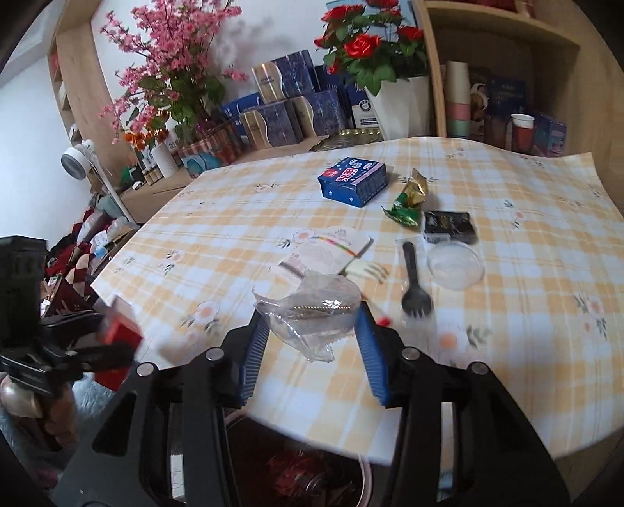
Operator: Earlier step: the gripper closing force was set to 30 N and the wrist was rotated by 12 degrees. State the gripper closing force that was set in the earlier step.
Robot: The gripper closing force was set to 30 N.
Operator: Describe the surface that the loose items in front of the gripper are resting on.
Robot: They are resting on a table covered with a pale yellow and white cloth.
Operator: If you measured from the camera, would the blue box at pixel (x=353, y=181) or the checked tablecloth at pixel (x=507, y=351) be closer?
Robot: checked tablecloth
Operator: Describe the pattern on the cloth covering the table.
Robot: It has a checked pattern with scattered flowers.
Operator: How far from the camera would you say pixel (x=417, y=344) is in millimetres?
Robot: 183
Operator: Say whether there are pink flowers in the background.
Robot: Yes, there are.
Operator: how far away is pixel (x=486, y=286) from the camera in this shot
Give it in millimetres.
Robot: 199
